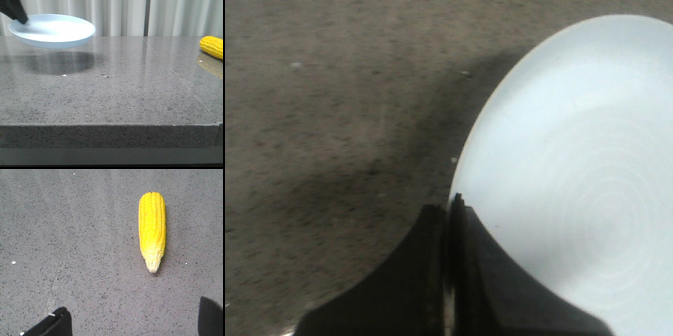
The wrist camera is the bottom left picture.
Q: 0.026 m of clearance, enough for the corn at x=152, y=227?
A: No
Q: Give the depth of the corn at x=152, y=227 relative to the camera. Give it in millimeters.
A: 345 mm
